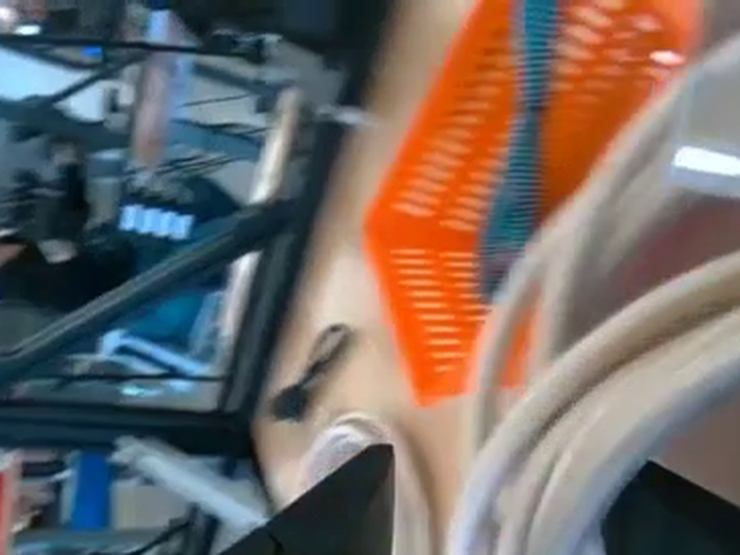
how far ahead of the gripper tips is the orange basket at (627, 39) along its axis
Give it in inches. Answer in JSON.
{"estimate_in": 5}
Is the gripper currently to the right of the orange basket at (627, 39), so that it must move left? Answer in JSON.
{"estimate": false}
